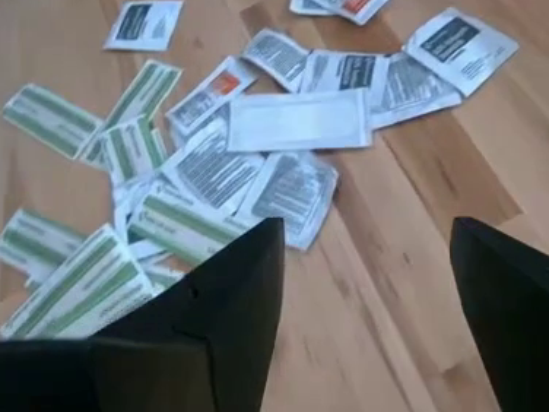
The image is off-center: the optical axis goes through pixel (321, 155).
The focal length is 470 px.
Please provide the x, y, z coordinates, in centimeters, of the green-and-white strip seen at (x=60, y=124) in a frame centered at the closed fingertips of the gripper and aligned with the camera (x forward, y left, z up). (23.6, 20.8, 3.9)
Quick one: the white printed packet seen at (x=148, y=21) relative to the gripper fingertips, in centimeters, axes x forward, y left, z up? (26.6, 15.5, 12.3)
